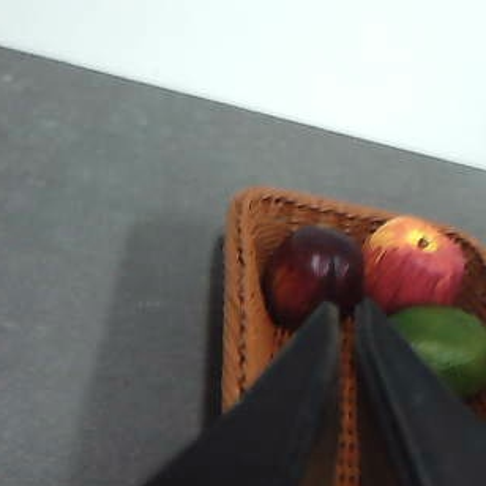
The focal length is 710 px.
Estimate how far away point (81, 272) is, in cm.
45.3
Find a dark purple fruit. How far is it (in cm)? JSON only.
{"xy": [313, 269], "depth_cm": 43.2}
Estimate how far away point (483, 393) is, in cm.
43.6
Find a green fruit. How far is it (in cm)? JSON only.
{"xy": [447, 344], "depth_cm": 41.1}
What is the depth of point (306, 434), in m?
0.085
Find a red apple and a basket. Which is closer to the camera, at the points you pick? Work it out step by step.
Red apple: pixel (414, 262), depth: about 45.0 cm
Basket: pixel (245, 294), depth: about 38.5 cm
Comparison: 38.5 < 45.0
Closer: basket
